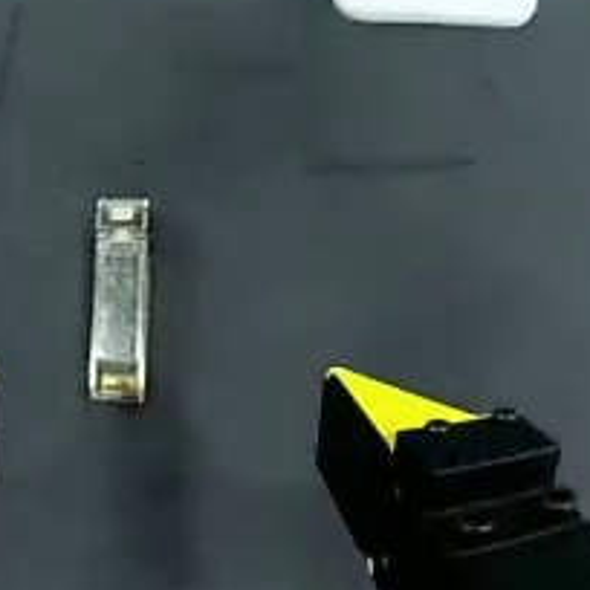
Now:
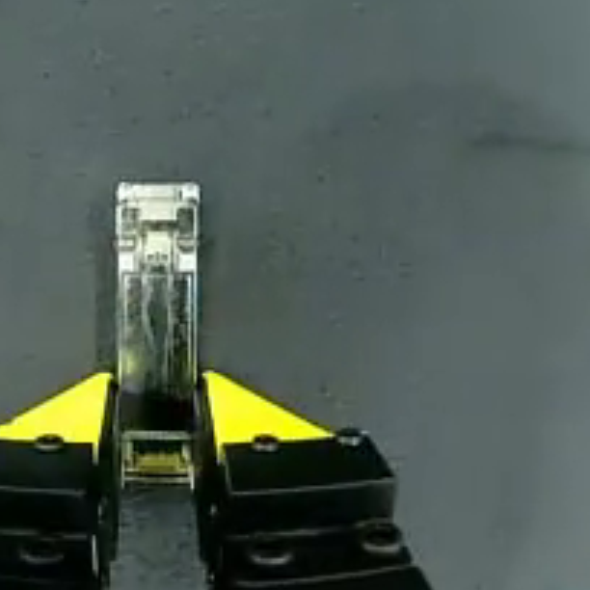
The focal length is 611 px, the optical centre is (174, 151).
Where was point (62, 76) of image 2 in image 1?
[45, 146]
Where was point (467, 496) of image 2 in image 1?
hidden
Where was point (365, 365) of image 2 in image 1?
[248, 316]
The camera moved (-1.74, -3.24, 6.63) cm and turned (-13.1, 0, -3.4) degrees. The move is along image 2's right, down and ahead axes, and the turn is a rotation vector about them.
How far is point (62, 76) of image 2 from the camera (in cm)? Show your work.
Match in image 1: (45, 146)
Lens distortion: small
Corrected for the turn = (45, 146) rotated by (13.1, 0, 3.4) degrees = (46, -4)
Parallax in y = -4 - 76 = -80 px
Pixels from centre = -4 - 151 = -155 px
Depth = (focal length * move down - pixels from centre * move ahead) / parallax = (611 * (-3.24) - (-155) * 6.63) / (-80) = (-1979.64 - (-1027.65)) / (-80) = -951.99 / (-80) = 11.9 cm
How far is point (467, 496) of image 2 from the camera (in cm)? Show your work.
Match in image 1: hidden, so can't triangulate
Depth by eye: about 10.1 cm
